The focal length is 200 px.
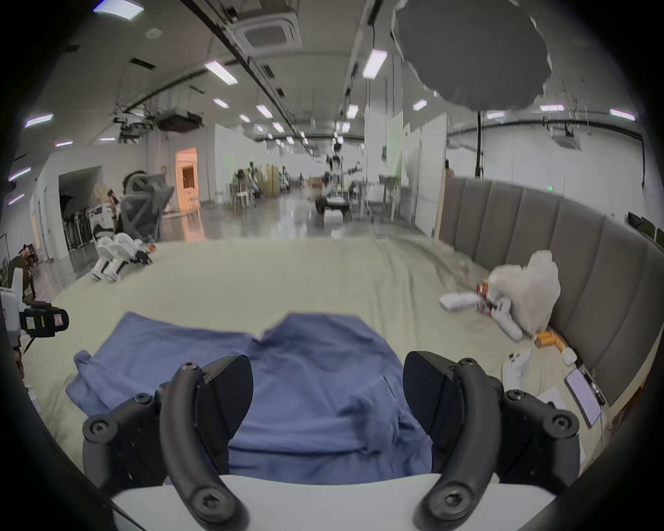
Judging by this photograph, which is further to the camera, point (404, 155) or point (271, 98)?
point (271, 98)

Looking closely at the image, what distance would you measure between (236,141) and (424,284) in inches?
296.38

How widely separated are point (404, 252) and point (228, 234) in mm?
3001

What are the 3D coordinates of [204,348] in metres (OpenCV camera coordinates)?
(-0.240, 0.154, 0.297)

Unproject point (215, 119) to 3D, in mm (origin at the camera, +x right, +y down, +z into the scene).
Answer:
(-4143, -5187, 4837)

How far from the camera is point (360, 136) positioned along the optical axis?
605.0 centimetres

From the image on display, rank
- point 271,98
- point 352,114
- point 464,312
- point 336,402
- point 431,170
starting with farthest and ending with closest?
point 352,114
point 271,98
point 431,170
point 464,312
point 336,402

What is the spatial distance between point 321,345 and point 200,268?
1.813 ft

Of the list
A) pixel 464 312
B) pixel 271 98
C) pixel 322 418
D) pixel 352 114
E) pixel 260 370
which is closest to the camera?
pixel 322 418

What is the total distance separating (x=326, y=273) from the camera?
1.963ft

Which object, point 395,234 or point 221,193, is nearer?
point 395,234

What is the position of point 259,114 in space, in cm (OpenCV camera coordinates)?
(-259.0, -540.7, 533.6)

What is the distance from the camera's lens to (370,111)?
14.927 ft

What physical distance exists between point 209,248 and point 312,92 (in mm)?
7627

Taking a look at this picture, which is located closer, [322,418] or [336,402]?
[322,418]

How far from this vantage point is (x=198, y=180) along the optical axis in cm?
525.6

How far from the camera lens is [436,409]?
0.212 feet

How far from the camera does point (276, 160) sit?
6.177 metres

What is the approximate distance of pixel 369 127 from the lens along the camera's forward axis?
15.593 ft

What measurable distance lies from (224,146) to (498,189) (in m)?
7.339

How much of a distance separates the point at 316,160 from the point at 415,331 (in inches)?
275.19

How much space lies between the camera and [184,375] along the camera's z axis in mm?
56

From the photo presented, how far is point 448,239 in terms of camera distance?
0.866m
